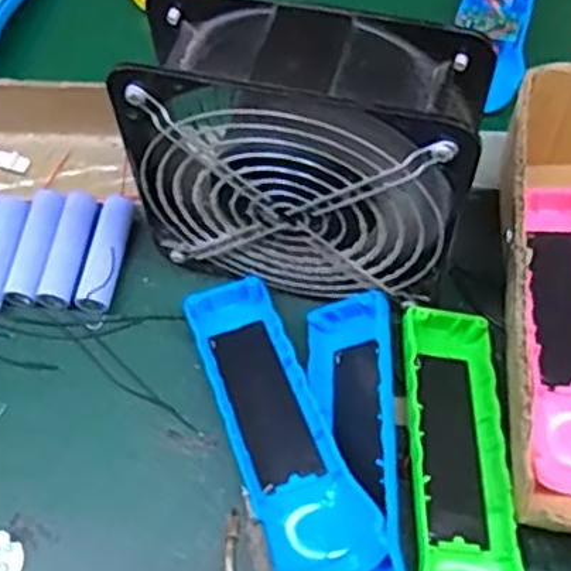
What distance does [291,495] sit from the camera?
0.358m

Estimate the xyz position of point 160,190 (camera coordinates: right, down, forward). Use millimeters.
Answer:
(-57, -44, 371)

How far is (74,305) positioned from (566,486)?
0.255 m

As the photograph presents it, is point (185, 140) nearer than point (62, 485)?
Yes

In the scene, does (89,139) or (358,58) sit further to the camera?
(89,139)

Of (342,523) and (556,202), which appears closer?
(342,523)

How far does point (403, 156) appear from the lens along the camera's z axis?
30.9cm

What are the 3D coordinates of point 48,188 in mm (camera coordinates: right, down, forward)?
(-136, -56, 465)

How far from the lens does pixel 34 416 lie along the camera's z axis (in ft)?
1.333

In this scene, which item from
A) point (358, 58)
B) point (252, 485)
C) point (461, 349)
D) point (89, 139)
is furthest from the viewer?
point (89, 139)

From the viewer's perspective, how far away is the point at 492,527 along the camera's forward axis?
1.175 ft

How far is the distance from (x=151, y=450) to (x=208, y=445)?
0.028 metres

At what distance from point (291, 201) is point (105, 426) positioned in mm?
148

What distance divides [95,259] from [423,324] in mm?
178

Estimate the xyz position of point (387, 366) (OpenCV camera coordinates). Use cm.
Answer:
(4.7, 3.7, 37.6)

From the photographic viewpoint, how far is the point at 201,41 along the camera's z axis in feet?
1.129

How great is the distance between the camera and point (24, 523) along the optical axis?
381 mm

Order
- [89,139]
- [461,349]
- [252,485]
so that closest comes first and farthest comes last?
1. [252,485]
2. [461,349]
3. [89,139]

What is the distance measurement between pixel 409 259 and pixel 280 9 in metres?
0.123

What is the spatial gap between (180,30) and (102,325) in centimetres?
16.3

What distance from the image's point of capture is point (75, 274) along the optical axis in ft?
1.418

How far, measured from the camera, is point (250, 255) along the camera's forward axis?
39.7 centimetres

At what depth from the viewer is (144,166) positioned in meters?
0.357
